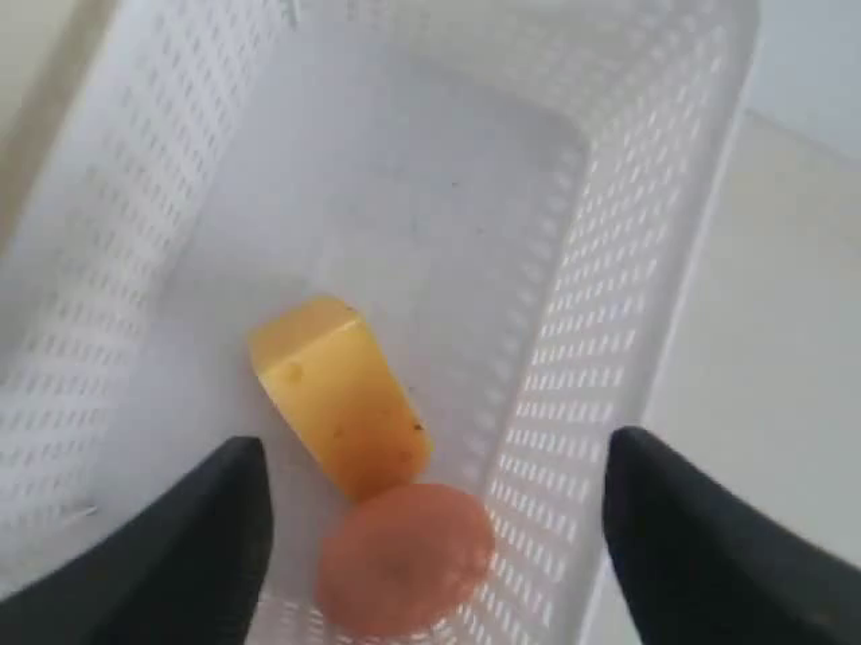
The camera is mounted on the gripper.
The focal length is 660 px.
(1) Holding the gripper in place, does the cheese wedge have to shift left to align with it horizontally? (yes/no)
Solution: No
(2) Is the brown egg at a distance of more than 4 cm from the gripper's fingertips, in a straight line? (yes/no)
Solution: Yes
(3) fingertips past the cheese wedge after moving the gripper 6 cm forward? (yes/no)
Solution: No
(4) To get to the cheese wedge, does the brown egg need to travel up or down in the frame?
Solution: Up
